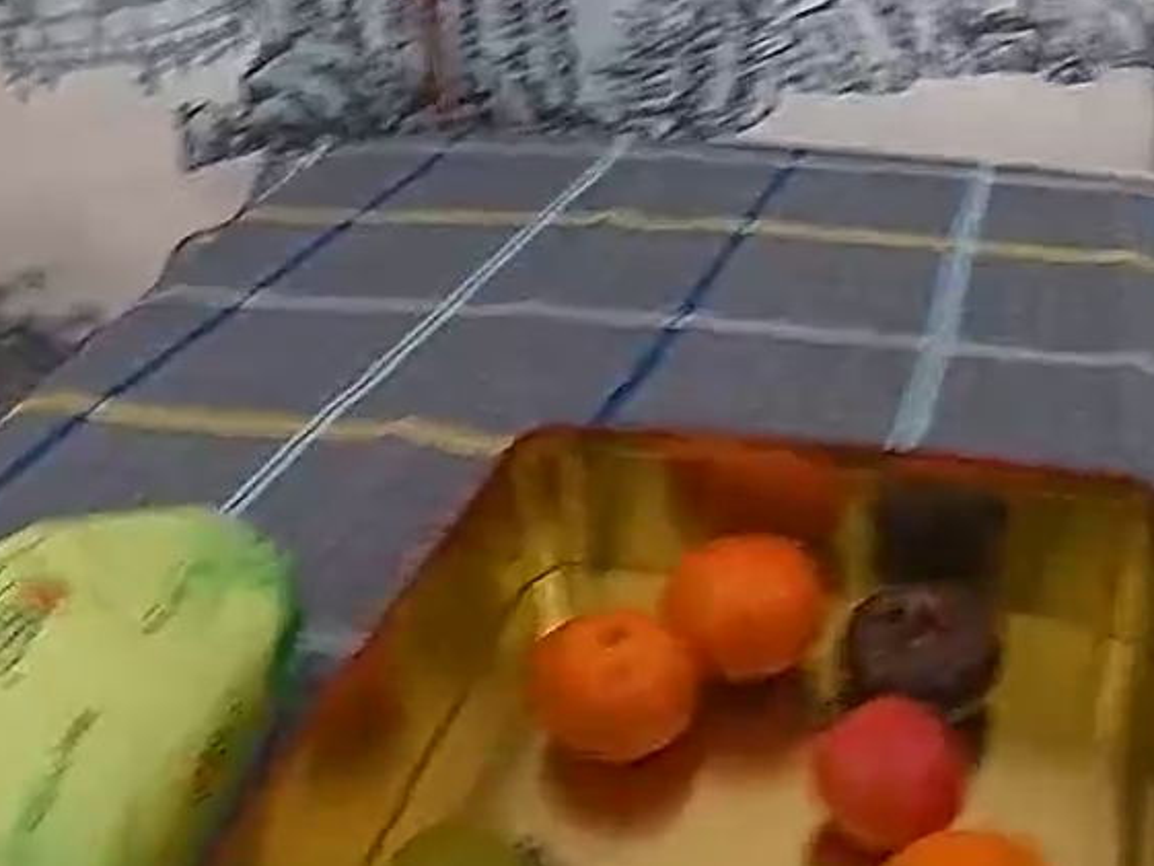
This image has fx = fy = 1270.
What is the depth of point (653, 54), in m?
0.78
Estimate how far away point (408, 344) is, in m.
0.52
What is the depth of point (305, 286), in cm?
57.9
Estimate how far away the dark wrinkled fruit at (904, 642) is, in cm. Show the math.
Physical span ≈ 3.8 cm
Edge pixels: (846, 633), (1000, 658)
Apparent span = sqrt((1000 - 846)^2 + (658 - 633)^2) = 156 px
Depth = focal length * physical span / apparent span = 1270 * 3.8 / 156 = 30.9 cm
